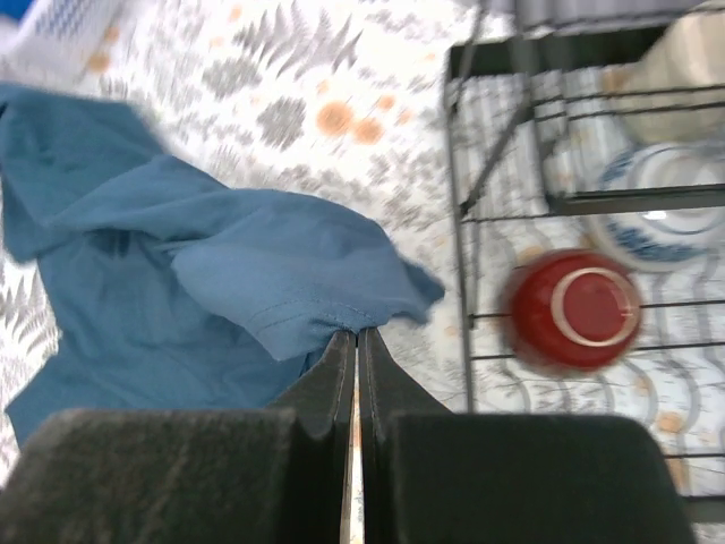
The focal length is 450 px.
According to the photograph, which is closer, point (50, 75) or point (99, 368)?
point (99, 368)

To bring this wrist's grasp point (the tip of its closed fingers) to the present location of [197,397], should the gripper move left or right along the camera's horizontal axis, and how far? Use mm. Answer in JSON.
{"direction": "left", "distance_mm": 158}

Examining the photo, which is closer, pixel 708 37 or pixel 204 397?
pixel 708 37

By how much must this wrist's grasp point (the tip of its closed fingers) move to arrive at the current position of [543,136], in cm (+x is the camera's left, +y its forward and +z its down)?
(-8.3, 5.0, -8.2)

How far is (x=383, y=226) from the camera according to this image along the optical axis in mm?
456

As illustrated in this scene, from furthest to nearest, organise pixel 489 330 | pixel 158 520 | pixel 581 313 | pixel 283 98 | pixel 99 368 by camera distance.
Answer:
pixel 283 98, pixel 99 368, pixel 489 330, pixel 581 313, pixel 158 520

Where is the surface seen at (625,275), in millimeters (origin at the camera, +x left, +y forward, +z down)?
(-203, 341, -1)

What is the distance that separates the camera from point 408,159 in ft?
1.519

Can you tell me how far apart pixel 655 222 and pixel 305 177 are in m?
0.329

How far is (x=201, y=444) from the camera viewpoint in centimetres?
3.3

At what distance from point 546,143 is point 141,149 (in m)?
0.418

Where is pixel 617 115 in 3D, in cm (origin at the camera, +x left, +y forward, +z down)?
(-24.9, 43.0, -15.8)

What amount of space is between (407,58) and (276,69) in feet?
0.487

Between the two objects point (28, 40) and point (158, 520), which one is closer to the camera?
point (158, 520)

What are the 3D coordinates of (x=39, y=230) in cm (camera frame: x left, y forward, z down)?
(36.0, 48.9, -5.2)

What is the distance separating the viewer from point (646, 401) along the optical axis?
1.279 ft

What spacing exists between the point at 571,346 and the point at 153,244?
38.4 cm

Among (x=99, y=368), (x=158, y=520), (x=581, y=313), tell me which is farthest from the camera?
(x=99, y=368)

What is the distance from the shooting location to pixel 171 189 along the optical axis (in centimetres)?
37.4

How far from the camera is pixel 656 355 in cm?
39.5

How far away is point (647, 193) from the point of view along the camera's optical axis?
0.192m

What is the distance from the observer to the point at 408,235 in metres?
0.449

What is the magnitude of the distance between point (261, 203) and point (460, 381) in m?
0.242

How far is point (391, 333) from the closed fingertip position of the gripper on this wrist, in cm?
28.9

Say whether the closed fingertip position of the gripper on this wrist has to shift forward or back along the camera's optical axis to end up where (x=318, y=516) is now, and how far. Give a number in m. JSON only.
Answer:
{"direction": "back", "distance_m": 0.094}

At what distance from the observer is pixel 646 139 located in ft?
1.358

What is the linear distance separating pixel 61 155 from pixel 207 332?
24.8cm
